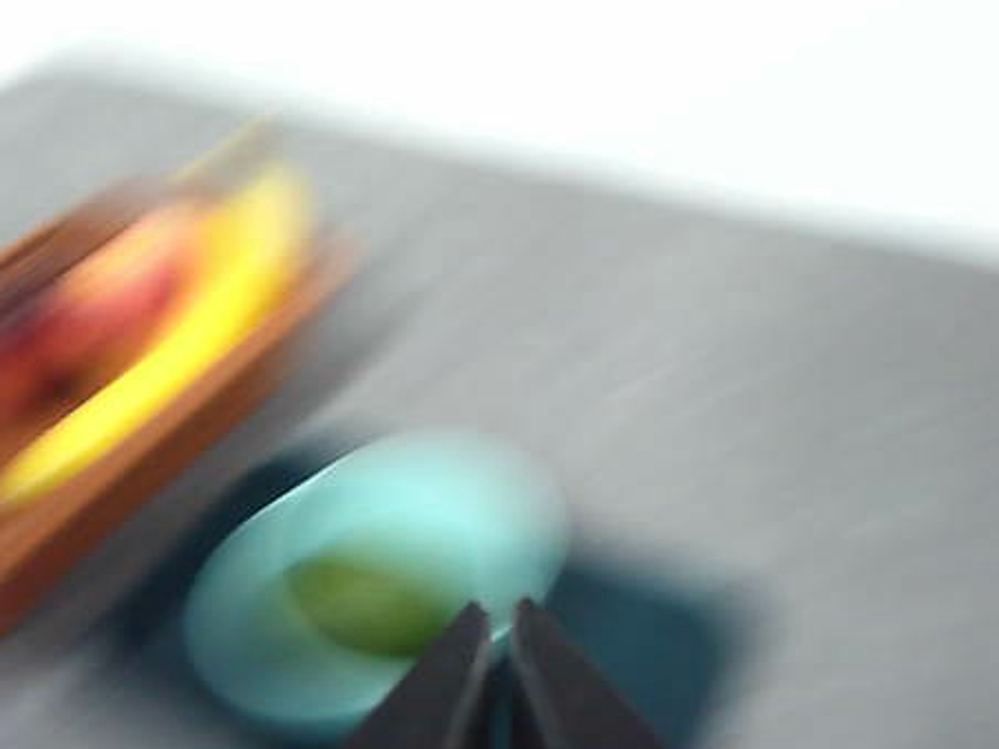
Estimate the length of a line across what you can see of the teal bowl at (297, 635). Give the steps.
Actual size ≈ 19.7 cm
Edge pixels: (204, 680), (542, 473)
Size in pixels = sqrt((542 - 204)^2 + (680 - 473)^2) = 396 px
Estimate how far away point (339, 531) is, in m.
0.45
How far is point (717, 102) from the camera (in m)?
0.68
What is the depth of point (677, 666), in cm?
43.1
